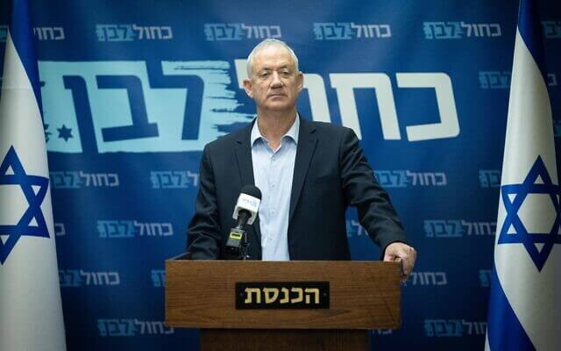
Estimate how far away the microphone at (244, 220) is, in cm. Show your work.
Opposite edges: (251, 185), (235, 259)
Physical size parallel to the image plane ≈ 23.2 cm
Size in the image = √((251 − 235)² + (259 − 185)²) = 76 px
Focal length ≈ 1550 px
Distance from the camera = focal length × physical size ÷ size in the image = 1550 × 23.2 ÷ 76 = 473.2 cm
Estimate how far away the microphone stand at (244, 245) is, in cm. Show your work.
Opposite edges: (244, 230), (244, 260)
Physical size parallel to the image plane ≈ 9.1 cm
Size in the image = 260 − 230 = 30 px
Distance from the camera = focal length × physical size ÷ size in the image = 1550 × 9.1 ÷ 30 = 470.2 cm
